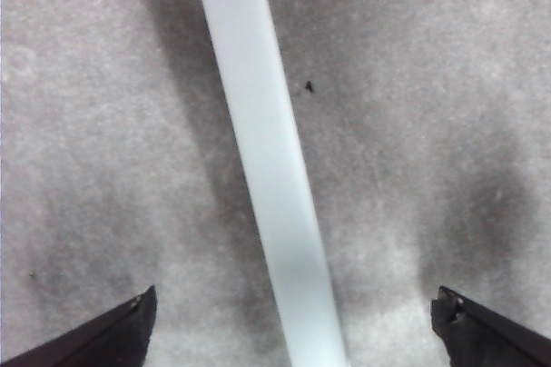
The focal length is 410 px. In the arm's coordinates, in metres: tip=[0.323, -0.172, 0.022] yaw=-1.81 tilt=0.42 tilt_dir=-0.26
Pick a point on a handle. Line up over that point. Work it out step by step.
Handle: pixel (277, 219)
Where the gripper would land: (297, 302)
Error right in the picture ≈ -0.006 m
Error up in the picture ≈ 0.026 m
Picture right, in the arm's axes = (cos(yaw), sin(yaw)) = (cos(-1.81), sin(-1.81)) = (-0.237, -0.972)
Picture up, in the arm's axes = (-sin(yaw), cos(yaw)) = (0.972, -0.237)
Move = error right × picture right + error up × picture up = -0.006 × (-0.237, -0.972) + 0.026 × (0.972, -0.237) = (0.027, 0.000) m
Goal = tip + move = (0.323, -0.172) + (0.027, 0.000) = (0.350, -0.172) m
Length of the move = √(0.027² + 0.000²) = 0.027 m
Lined up already (within 0.02 m)? 0.027 ≥ 0.02, so no
